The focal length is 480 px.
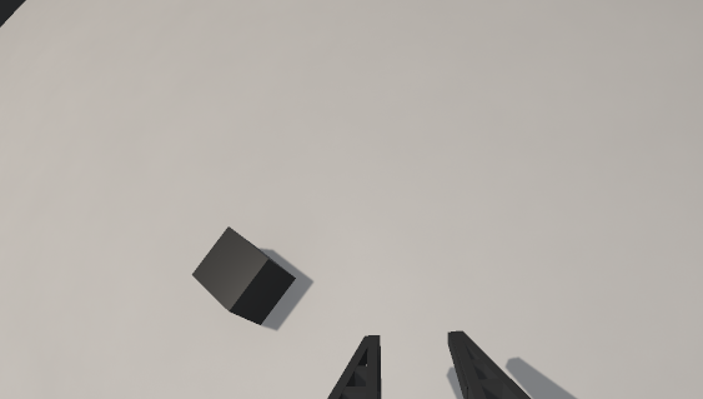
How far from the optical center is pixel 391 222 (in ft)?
0.756

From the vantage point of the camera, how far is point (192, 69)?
336 millimetres

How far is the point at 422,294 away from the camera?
0.688 feet

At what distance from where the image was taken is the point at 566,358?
6.96 inches

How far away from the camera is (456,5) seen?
282 millimetres

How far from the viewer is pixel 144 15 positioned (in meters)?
0.405

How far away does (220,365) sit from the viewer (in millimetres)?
225

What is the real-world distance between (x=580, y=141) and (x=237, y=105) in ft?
0.686

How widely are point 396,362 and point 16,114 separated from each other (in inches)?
18.48

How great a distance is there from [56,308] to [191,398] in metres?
0.136

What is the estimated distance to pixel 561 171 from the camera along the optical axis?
213 mm

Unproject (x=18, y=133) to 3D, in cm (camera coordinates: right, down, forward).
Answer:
(-34.2, -6.5, 40.1)

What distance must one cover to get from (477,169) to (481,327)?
0.078 meters

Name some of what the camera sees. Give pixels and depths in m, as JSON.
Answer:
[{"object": "block", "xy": [242, 277], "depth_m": 0.208}]

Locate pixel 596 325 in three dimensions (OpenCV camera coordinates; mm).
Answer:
(103, 54, 178)

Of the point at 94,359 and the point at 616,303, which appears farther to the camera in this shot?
the point at 94,359
